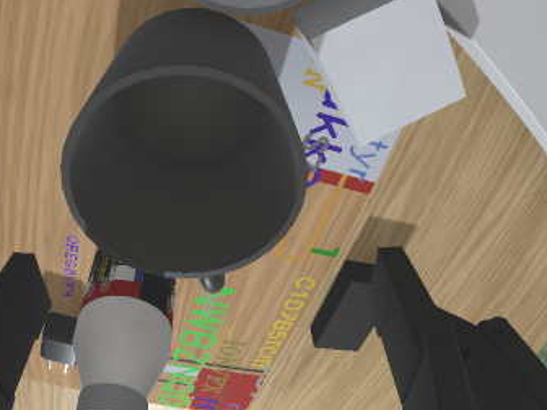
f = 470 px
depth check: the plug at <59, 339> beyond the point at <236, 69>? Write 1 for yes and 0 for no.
1

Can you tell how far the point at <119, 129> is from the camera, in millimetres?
That's 221mm.

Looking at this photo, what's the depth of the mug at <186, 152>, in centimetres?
I'd estimate 24.8cm.

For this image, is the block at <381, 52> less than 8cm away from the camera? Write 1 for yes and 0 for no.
0

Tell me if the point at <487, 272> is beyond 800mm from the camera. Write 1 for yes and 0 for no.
0

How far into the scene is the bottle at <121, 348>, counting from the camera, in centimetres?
I'd say 18.1cm.

